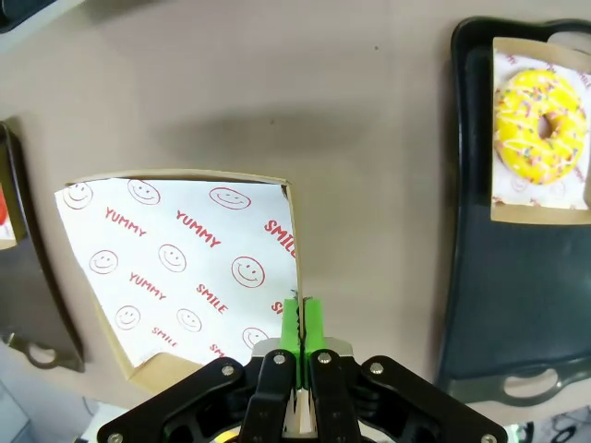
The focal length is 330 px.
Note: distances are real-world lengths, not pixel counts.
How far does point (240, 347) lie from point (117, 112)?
0.265 metres

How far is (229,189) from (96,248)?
0.087m

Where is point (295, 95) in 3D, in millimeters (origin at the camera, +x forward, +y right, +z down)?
(264, -1, -112)

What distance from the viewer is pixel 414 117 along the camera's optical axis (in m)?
0.255

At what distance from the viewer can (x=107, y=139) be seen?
0.303 m

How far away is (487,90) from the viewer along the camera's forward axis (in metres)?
0.232

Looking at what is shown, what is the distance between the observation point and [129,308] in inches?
6.62

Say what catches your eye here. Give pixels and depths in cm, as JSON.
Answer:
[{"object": "yellow donut", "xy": [540, 124], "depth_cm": 20.4}, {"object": "empty paper-lined box", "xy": [185, 268], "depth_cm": 15.1}]

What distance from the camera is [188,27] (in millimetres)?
254

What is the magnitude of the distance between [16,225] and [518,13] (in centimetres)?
60.3

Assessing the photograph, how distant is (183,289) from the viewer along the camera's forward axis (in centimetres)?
15.7

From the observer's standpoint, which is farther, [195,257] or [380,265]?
[380,265]

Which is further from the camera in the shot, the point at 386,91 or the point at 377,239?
the point at 377,239

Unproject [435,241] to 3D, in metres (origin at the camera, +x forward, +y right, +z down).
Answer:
(0.288, 0.126, 0.010)

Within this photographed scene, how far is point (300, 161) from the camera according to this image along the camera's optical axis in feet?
0.927

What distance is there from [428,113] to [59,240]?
17.59 inches

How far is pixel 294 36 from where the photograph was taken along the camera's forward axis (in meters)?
0.247

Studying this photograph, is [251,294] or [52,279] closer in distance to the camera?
[251,294]
